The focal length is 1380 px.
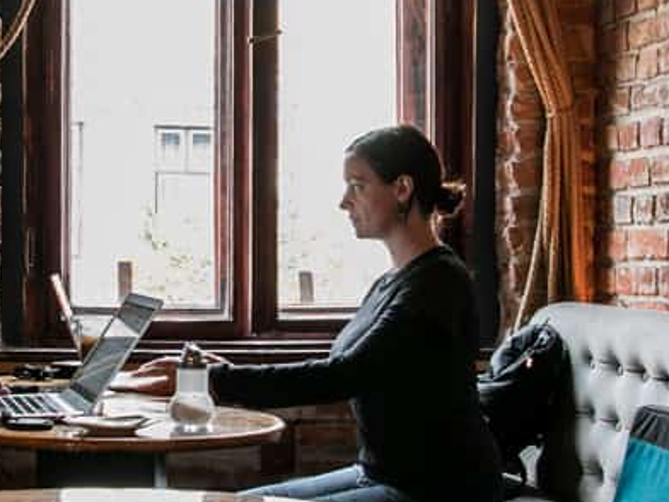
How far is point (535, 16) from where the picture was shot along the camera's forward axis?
4.07m

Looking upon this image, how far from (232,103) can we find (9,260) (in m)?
0.82

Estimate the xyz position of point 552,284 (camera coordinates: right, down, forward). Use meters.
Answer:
(0.63, 0.10, 4.06)

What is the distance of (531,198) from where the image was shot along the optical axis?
168 inches

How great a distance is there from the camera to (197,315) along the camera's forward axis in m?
4.18

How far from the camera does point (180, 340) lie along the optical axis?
13.6 ft

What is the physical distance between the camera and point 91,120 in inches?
161

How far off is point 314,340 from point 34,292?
0.86 metres

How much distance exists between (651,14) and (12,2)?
181 centimetres

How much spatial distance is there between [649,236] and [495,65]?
0.82m

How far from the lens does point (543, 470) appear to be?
3.55m

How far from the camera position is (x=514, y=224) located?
4267 millimetres

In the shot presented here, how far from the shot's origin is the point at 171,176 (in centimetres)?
415

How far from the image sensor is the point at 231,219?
13.7ft

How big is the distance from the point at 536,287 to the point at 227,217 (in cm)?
94

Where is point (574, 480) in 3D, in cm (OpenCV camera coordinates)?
(57, 55, 337)

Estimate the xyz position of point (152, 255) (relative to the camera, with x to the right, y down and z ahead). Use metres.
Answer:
(-0.55, 0.01, 4.15)

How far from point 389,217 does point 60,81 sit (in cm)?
144
